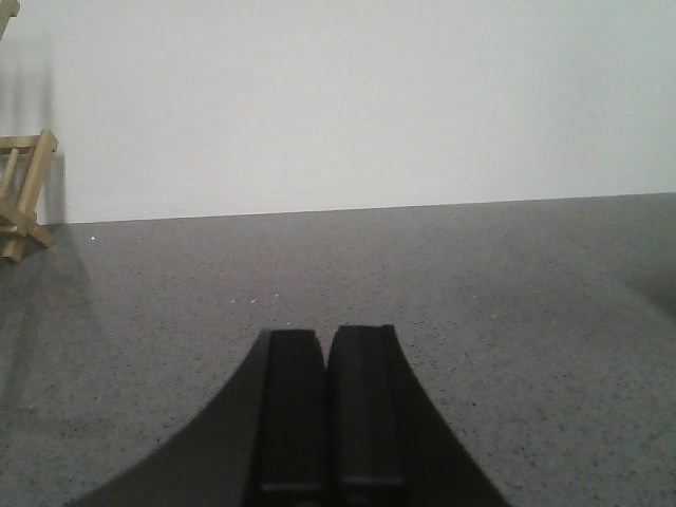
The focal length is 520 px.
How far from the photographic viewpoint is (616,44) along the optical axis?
0.64m

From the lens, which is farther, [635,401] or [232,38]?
[232,38]

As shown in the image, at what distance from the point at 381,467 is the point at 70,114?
2.234 feet

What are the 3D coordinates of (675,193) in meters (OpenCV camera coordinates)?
(0.460, -0.050, 0.692)

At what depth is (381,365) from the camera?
0.321ft

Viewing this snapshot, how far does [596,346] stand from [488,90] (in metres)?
0.39

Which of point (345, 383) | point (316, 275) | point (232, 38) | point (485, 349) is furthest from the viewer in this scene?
point (232, 38)

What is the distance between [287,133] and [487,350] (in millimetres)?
399

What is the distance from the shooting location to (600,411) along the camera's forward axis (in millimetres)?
297

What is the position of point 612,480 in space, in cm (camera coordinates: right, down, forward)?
(13.6, 11.8, 25.0)

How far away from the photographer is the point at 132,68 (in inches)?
24.92

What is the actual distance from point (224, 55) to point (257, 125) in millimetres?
90

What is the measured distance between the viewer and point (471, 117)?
26.06 inches

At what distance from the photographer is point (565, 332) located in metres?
0.38

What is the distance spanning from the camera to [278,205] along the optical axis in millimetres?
691

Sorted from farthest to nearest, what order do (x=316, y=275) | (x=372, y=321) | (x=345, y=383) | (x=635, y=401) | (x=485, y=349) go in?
(x=316, y=275)
(x=372, y=321)
(x=485, y=349)
(x=635, y=401)
(x=345, y=383)

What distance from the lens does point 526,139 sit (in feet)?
2.21

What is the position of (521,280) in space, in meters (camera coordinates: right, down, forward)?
(0.173, 0.043, 0.463)

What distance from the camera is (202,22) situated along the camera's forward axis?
62.0 centimetres

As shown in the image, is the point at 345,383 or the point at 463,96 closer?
the point at 345,383

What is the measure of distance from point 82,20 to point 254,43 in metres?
0.20

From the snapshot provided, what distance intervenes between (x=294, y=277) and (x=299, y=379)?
39.6cm
